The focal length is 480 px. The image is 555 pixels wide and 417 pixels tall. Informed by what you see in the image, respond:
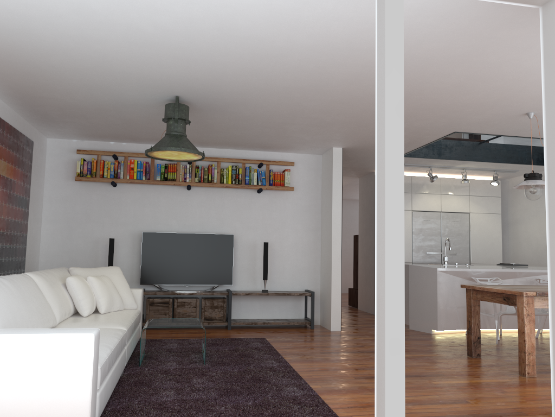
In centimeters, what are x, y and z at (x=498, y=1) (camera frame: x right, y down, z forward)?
(107, -100, 233)

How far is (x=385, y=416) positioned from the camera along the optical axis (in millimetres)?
1937

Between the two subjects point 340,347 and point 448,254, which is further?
point 448,254

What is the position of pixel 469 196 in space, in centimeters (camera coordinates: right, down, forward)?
(347, -21, 871)

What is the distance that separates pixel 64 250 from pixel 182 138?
2.94 meters

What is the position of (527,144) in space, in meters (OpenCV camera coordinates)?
(3.94, -1.00, 7.57)

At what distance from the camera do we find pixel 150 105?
4941 mm

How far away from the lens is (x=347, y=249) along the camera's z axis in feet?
42.6

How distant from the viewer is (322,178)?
7166 millimetres

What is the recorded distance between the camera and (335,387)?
3726 millimetres

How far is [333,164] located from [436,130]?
152cm

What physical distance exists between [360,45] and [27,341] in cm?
278

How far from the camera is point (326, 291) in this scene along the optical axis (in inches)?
265

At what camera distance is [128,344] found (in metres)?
4.08

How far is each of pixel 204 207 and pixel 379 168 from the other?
16.3ft

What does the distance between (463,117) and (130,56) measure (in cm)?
342

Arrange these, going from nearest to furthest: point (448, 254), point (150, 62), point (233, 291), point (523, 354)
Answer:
point (150, 62)
point (523, 354)
point (233, 291)
point (448, 254)

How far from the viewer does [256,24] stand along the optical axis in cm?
313

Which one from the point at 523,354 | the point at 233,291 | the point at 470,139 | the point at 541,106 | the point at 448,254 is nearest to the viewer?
the point at 523,354

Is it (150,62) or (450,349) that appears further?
(450,349)

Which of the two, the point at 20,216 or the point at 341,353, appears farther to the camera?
the point at 20,216

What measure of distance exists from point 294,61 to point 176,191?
3530 millimetres

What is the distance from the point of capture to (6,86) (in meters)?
4.44
